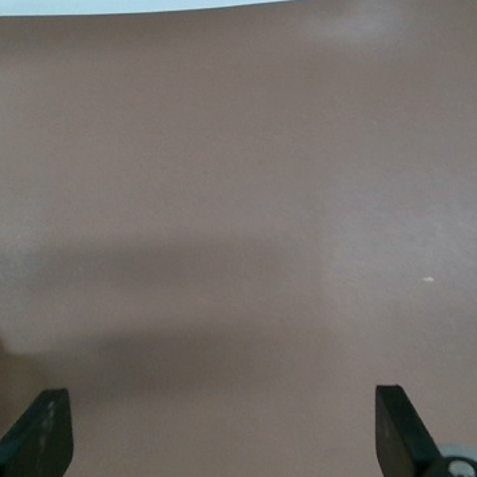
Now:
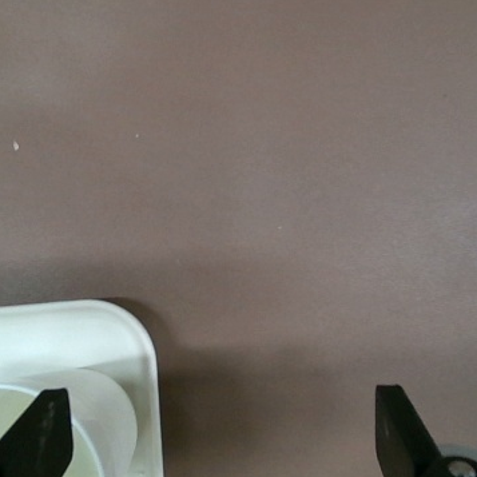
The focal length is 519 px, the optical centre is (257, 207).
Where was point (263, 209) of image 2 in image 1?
[69, 253]
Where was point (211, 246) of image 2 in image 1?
[32, 280]
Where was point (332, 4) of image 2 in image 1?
[125, 100]
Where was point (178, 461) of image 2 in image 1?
[4, 433]
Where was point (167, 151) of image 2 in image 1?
[2, 210]
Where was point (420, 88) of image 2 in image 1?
[187, 164]
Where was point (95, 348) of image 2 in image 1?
out of view
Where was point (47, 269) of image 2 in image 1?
out of view
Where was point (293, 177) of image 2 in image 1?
[91, 230]
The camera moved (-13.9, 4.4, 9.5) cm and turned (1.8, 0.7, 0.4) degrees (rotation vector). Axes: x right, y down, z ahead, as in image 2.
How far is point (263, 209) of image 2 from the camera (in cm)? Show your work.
Match in image 1: (69, 253)
Lens distortion: small
Without the rotation = (69, 253) rotated by (-1.8, -0.7, -0.4) degrees = (62, 271)
Parallax in x = 62 − 263 = -201 px
Pixels from centre = 62 − 257 = -195 px
Depth = (focal length × move right − pixels from centre × move ahead) / parallax = (519 × (-13.9) − (-195) × 9.5) / (-201) = (-7214.1 − (-1852.5)) / (-201) = -5361.6 / (-201) = 26.7 cm
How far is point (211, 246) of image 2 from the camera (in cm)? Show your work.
Match in image 1: (32, 280)
Lens distortion: small
Without the rotation = (32, 280) rotated by (-1.8, -0.7, -0.4) degrees = (24, 299)
Parallax in x = 24 − 211 = -187 px
Pixels from centre = 24 − 257 = -233 px
Depth = (focal length × move right − pixels from centre × move ahead) / parallax = (519 × (-13.9) − (-233) × 9.5) / (-187) = (-7214.1 − (-2213.5)) / (-187) = -5000.6 / (-187) = 26.7 cm
